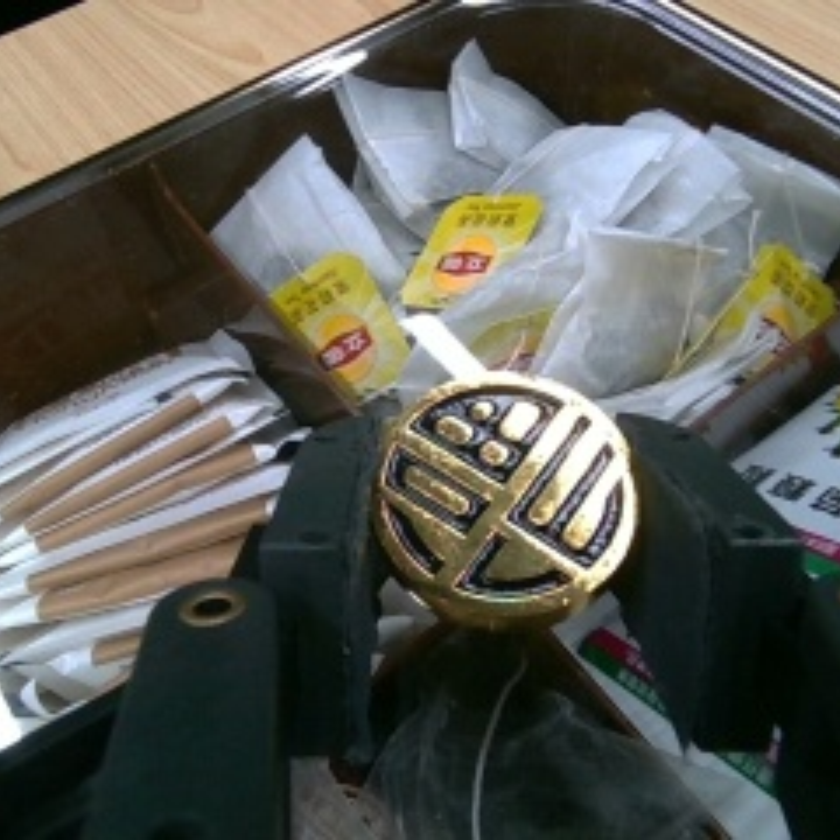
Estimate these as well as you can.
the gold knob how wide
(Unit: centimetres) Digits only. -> 2.8
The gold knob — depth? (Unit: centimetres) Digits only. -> 8.0
